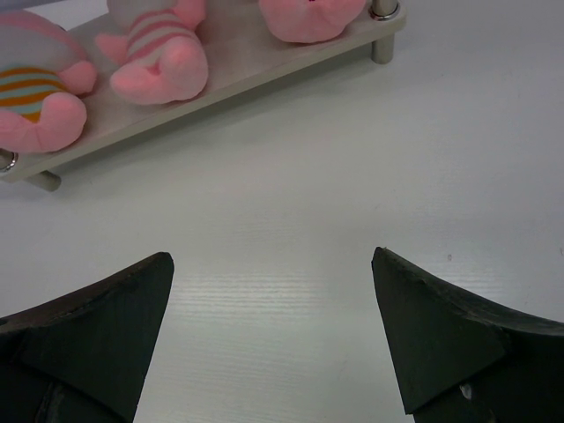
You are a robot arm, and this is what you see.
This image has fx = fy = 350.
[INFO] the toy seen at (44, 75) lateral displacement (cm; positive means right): -25
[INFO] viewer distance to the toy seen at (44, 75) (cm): 36
